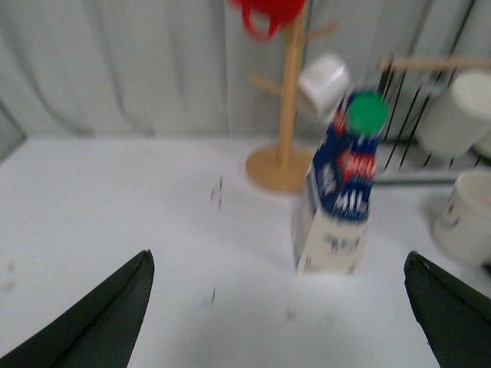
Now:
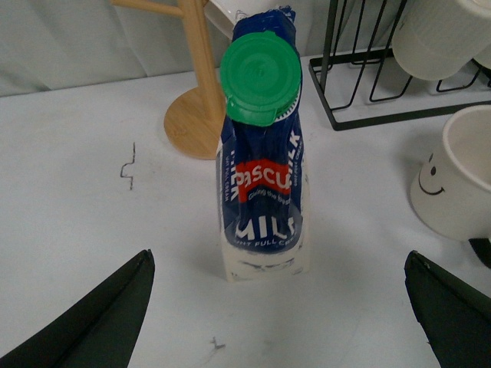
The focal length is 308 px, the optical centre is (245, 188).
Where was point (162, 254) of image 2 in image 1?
[245, 250]
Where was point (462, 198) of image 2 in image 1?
[472, 225]
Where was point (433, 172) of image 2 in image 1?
[450, 209]
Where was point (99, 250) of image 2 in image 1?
[196, 242]
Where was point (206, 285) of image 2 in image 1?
[280, 274]
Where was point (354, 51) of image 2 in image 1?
[386, 137]
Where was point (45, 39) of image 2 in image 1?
[173, 100]
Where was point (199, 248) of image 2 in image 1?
[273, 249]
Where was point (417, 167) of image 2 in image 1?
[438, 215]
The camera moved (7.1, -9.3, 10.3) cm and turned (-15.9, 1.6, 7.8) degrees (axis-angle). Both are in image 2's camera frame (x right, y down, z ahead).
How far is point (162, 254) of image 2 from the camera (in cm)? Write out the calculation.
In image 1: (245, 250)
Lens distortion: small
With the camera's turn undone = (245, 250) rotated by (15.9, -1.6, -7.8) degrees = (239, 164)
Disparity in y = 164 − 254 = -90 px
Pixels from centre = 164 − 188 = -24 px
Depth = (focal length × move down − pixels from centre × move ahead) ÷ disparity = (308 × (-9.3) − (-24) × 10.3) ÷ (-90) = (-2864.4 − (-247.2)) ÷ (-90) = -2617.2 ÷ (-90) = 29.1 cm
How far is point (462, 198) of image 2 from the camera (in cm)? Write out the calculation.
In image 1: (472, 225)
Lens distortion: small
With the camera's turn undone = (472, 225) rotated by (15.9, -1.6, -7.8) degrees = (460, 109)
Disparity in y = 109 − 198 = -89 px
Pixels from centre = 109 − 188 = -79 px
Depth = (focal length × move down − pixels from centre × move ahead) ÷ disparity = (308 × (-9.3) − (-79) × 10.3) ÷ (-89) = (-2864.4 − (-813.7)) ÷ (-89) = -2050.7 ÷ (-89) = 23.0 cm
